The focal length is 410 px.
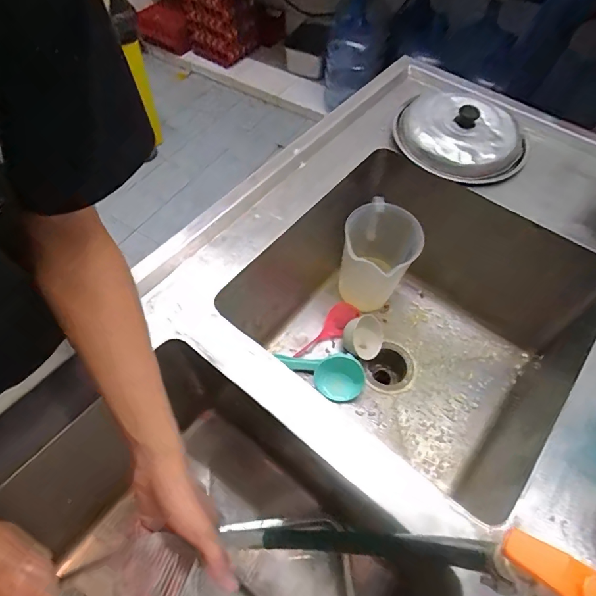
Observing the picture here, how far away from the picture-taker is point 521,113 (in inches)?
31.42

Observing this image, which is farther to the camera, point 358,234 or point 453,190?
point 358,234

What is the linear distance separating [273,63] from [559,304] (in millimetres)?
2186

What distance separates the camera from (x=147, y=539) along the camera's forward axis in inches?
17.27

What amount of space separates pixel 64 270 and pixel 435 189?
63.0 centimetres

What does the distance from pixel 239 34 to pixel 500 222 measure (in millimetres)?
2378

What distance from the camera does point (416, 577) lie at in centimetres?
63.2

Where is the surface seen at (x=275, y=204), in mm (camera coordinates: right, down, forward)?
(-39, -161, 709)

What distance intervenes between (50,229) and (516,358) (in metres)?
0.842

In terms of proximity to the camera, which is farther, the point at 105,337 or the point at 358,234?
the point at 358,234

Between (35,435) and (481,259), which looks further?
(481,259)

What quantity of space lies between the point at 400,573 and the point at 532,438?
319mm

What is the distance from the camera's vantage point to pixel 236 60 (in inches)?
93.70

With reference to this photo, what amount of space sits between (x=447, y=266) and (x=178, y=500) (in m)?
0.720

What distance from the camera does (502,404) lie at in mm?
803

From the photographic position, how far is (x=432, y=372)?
86.0 cm

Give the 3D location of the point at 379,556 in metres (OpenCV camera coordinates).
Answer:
(0.131, 0.411, 0.659)

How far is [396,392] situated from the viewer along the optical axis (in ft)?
2.750

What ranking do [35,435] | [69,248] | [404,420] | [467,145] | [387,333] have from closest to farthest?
[69,248] < [35,435] < [467,145] < [404,420] < [387,333]

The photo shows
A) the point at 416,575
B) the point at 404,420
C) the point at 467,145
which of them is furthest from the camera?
the point at 404,420

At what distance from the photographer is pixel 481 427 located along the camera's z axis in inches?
31.04

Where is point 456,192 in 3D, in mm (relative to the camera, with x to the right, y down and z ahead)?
(284, -189, 739)

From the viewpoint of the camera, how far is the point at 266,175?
0.692m
